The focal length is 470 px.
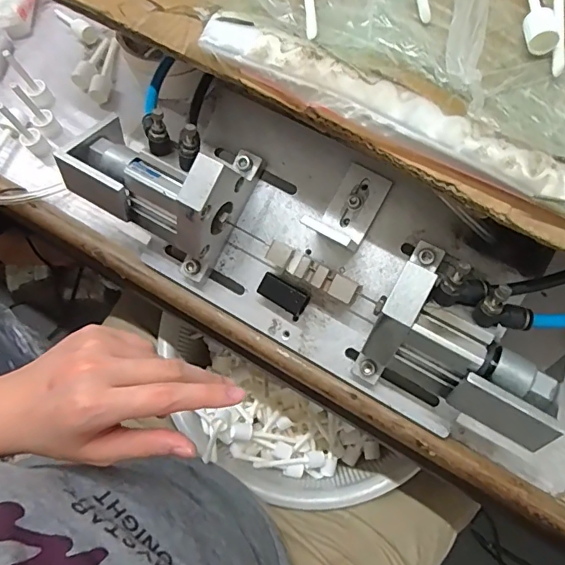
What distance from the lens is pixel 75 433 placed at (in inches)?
10.84

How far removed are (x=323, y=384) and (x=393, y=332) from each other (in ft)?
0.326

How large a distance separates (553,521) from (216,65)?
1.264ft

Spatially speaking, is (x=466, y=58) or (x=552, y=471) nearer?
(x=466, y=58)

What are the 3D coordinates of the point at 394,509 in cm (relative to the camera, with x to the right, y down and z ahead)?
(11.9, 23.9, 50.0)

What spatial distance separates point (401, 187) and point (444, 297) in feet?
0.334

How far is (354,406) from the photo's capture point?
364mm

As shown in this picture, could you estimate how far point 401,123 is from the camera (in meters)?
0.250

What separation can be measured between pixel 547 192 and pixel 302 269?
0.163 meters

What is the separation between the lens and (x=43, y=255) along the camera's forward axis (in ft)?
3.621

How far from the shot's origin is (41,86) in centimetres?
46.3

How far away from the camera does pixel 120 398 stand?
27.5 centimetres

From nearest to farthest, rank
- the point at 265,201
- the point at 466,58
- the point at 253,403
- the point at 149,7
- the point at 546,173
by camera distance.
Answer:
the point at 546,173 → the point at 466,58 → the point at 149,7 → the point at 265,201 → the point at 253,403

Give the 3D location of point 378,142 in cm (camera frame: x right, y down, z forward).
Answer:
(5.5, -8.0, 25.9)

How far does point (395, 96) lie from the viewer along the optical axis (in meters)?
0.257

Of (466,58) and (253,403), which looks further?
(253,403)

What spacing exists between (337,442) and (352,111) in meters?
0.432

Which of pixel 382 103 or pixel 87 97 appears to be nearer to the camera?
pixel 382 103

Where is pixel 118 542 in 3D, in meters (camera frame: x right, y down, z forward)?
(-0.085, 0.137, 0.262)

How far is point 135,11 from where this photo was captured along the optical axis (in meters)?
0.313

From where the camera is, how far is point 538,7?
0.887 feet

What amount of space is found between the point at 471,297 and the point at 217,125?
24.0 cm

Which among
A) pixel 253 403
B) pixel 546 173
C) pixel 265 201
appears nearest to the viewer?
pixel 546 173
